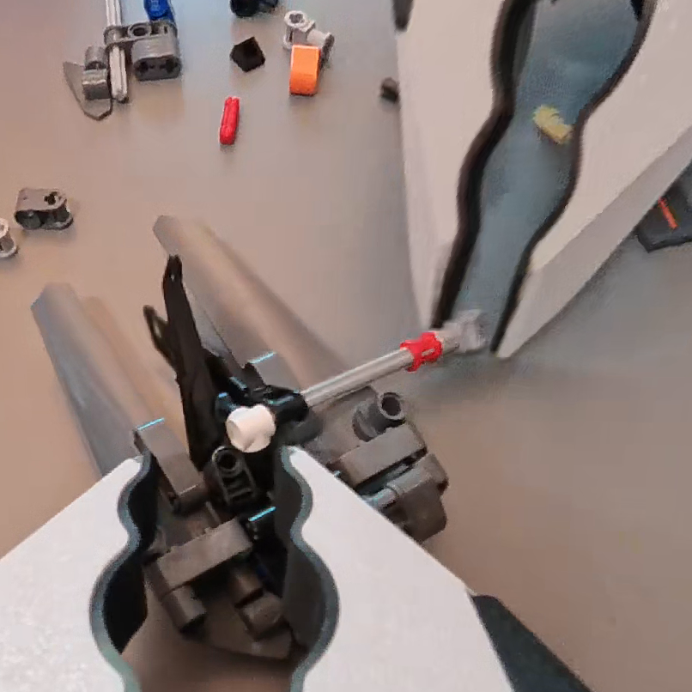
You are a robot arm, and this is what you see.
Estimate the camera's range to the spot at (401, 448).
15.7 cm
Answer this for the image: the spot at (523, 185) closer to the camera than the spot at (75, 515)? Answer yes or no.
No
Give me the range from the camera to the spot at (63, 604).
8.1 cm
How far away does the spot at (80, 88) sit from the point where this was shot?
23.1 cm
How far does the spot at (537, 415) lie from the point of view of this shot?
18.8 cm
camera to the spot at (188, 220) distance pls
21.1 cm
